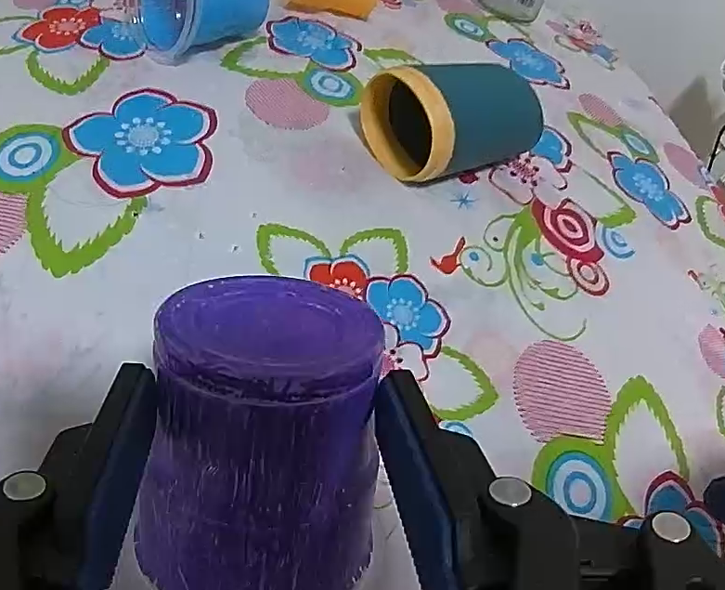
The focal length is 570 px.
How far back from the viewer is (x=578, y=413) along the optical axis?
0.838 ft

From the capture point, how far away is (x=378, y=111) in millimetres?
331

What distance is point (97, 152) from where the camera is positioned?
10.60 inches

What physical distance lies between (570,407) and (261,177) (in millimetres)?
195

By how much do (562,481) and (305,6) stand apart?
1.295ft

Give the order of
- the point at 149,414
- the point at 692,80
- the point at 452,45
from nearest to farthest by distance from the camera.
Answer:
the point at 149,414
the point at 452,45
the point at 692,80

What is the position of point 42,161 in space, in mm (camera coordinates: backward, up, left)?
(-255, 67, 164)

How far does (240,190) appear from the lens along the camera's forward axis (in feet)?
0.92

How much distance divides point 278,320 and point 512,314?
17.9cm

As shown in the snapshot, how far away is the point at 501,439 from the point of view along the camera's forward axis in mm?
235

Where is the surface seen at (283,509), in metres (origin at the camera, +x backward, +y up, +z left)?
(-0.116, -0.046, 0.015)

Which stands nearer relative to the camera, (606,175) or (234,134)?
(234,134)

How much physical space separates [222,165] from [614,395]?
23.7 cm

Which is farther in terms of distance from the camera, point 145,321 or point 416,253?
point 416,253

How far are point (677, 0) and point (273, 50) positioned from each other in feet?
2.26

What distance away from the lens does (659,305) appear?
0.32 metres

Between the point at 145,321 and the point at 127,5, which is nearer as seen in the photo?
the point at 145,321

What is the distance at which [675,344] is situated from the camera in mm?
305

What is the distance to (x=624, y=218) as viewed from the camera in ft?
1.21

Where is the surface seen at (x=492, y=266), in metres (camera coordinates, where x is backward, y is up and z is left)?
(-0.300, 0.014, -0.070)

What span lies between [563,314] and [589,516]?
109 millimetres

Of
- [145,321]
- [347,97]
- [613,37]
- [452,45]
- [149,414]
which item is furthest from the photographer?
[613,37]

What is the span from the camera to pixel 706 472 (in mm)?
254
